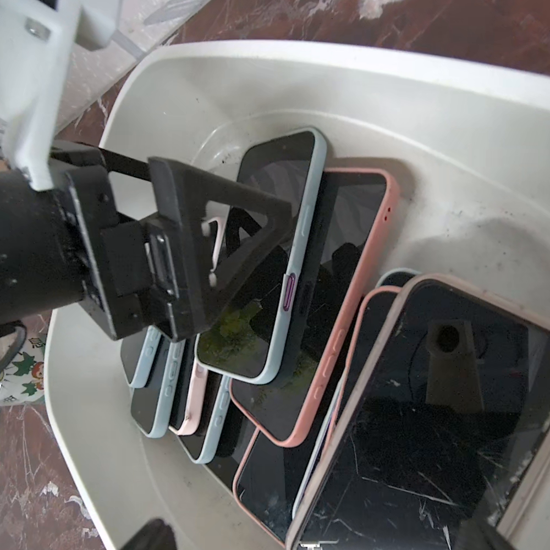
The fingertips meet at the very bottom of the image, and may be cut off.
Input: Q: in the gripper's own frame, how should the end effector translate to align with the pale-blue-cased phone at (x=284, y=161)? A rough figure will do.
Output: The offset is 2cm left and 7cm up.
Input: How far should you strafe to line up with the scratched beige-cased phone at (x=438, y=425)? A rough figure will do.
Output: 5cm right or so.
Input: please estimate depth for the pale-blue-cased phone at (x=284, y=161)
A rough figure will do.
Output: Approximately 24cm.
